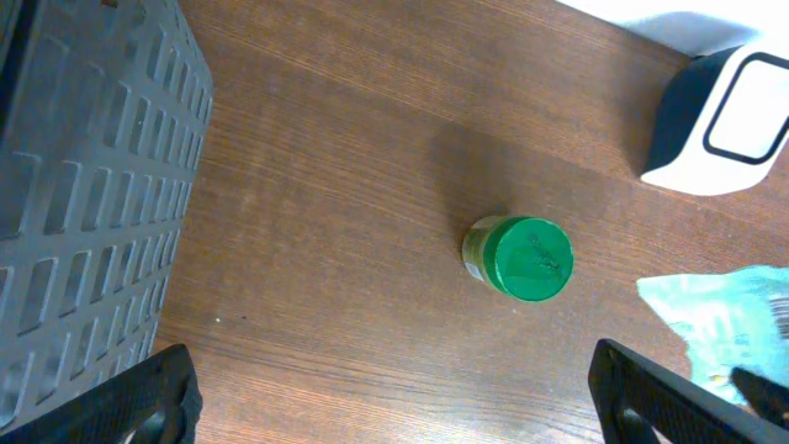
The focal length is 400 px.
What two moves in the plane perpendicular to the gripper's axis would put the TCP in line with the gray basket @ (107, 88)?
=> left: 116 mm, up: 51 mm
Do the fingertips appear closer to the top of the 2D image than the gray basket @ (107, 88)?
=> no
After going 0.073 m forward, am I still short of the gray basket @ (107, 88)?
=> yes
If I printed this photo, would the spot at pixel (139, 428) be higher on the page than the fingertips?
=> no
